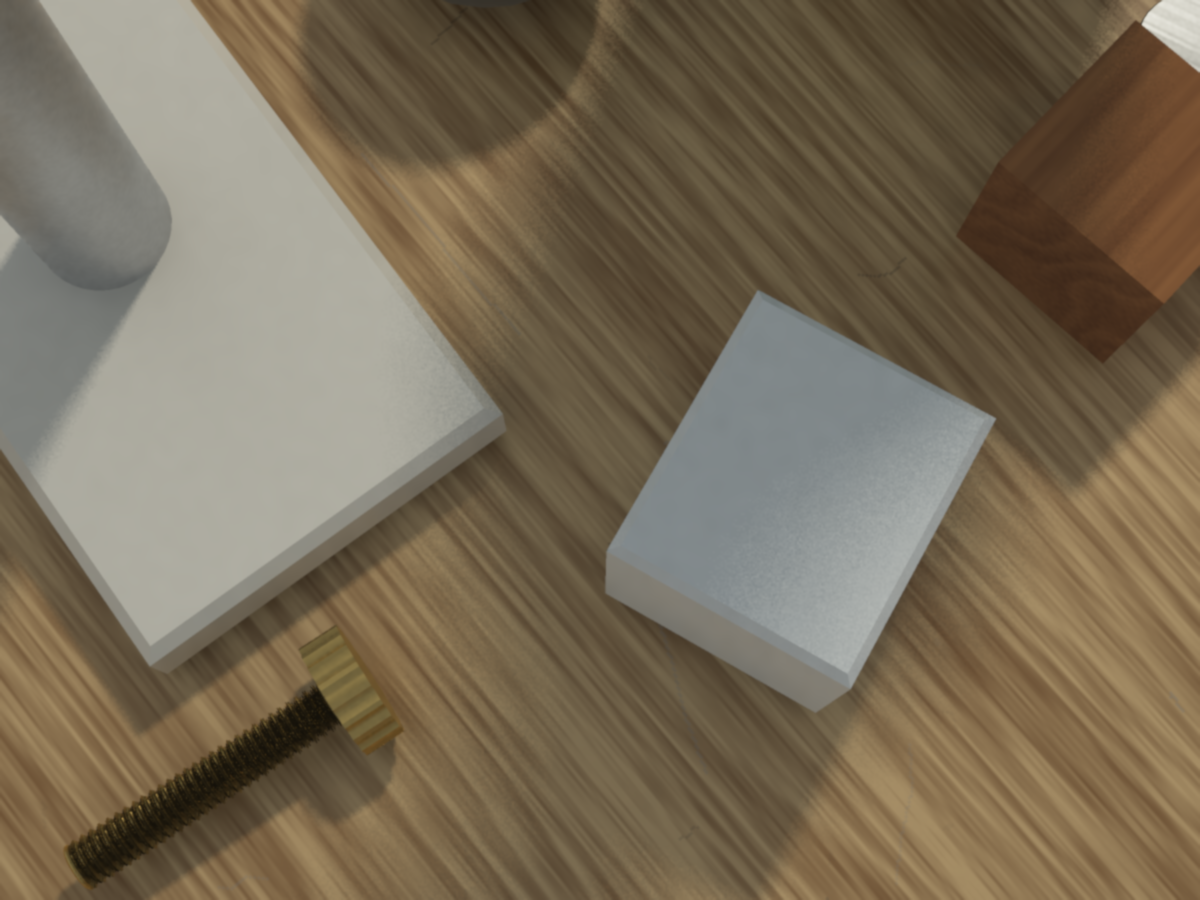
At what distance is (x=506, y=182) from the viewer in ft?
0.97

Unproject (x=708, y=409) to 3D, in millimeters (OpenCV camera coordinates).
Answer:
(15, -6, 243)

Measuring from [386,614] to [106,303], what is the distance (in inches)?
2.57

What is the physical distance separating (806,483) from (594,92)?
92 mm

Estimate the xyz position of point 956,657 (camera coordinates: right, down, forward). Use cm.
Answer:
(5.6, 3.3, 27.6)

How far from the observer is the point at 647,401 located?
0.938 feet

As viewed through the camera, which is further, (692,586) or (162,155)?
(162,155)

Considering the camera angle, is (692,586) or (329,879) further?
(329,879)

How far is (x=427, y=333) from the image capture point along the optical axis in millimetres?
273

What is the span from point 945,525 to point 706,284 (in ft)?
0.18

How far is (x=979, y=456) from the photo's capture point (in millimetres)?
284

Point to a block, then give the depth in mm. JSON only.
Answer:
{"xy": [794, 503], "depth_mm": 240}

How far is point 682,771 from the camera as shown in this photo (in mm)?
272

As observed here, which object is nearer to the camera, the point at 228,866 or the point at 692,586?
the point at 692,586

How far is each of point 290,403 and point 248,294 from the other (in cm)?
1.9

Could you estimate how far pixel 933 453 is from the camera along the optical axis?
241mm

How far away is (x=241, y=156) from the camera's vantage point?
27.9 cm

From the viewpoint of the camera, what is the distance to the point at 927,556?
0.919ft
